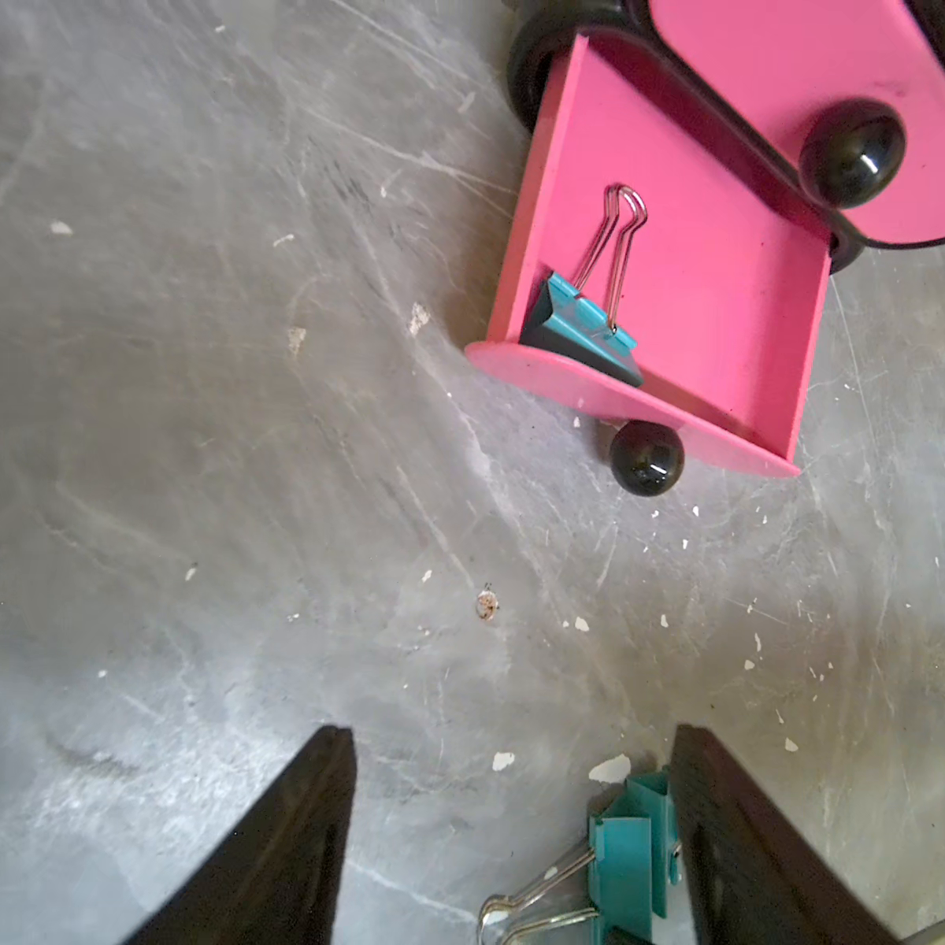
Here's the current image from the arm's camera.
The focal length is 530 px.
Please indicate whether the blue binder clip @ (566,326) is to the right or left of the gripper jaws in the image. right
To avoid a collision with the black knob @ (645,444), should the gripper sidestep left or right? left
